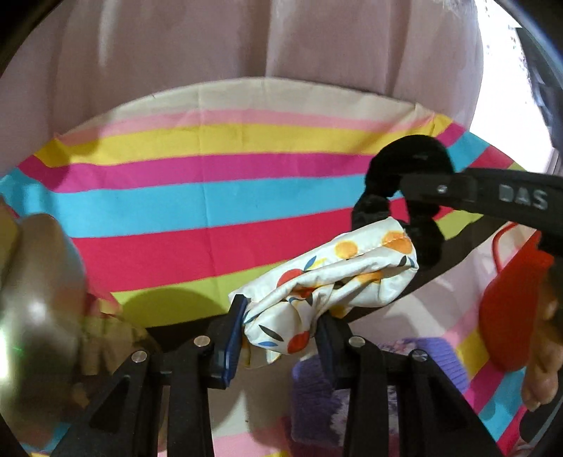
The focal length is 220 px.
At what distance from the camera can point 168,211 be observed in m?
0.235

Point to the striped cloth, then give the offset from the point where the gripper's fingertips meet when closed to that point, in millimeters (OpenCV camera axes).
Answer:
[211,197], offset (-85, -90, 130)

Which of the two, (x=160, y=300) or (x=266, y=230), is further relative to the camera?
(x=266, y=230)

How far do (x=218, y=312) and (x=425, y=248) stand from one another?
18.2 cm

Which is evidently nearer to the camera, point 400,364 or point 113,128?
point 400,364

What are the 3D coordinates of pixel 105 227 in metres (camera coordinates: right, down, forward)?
(-0.209, -0.016, 0.198)

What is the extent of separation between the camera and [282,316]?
0.093m

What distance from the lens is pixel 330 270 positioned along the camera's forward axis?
0.329ft

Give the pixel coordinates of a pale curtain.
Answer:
[246, 42]

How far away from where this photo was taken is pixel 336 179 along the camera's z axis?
324 millimetres

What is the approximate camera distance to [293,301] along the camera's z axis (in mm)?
98

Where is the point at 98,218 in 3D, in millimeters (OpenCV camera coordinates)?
(-225, -28, 199)

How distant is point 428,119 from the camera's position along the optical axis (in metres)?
0.355

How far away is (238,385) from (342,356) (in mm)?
114

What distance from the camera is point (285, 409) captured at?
128mm

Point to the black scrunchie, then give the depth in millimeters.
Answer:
[410,153], 114 millimeters

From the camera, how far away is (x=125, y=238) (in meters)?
0.201

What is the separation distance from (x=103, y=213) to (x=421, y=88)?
2.084 ft

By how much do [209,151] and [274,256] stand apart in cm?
17.5

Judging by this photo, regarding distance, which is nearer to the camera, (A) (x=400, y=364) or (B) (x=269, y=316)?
(A) (x=400, y=364)
